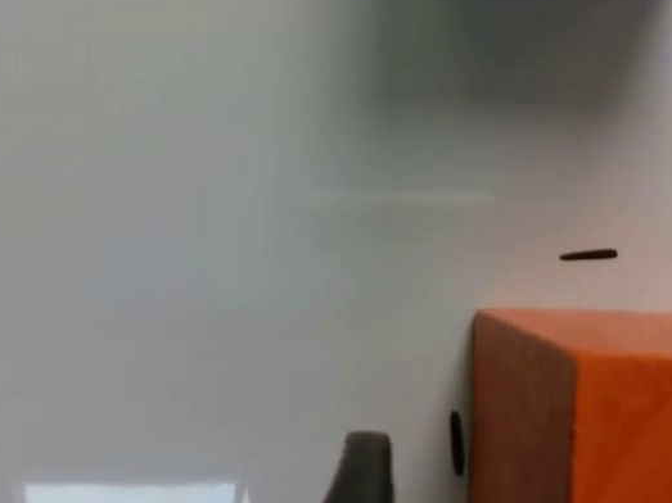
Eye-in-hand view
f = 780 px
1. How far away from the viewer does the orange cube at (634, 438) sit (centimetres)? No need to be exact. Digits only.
9
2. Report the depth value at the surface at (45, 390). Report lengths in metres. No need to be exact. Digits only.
0.14
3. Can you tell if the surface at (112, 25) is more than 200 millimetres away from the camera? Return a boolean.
false
